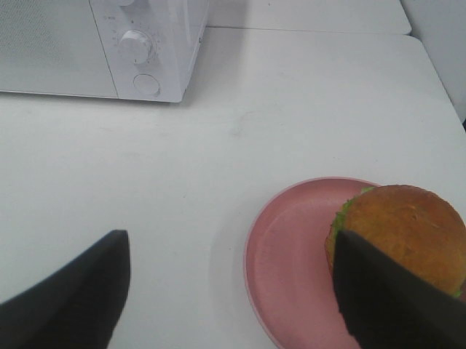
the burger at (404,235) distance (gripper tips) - 8.8 inches.
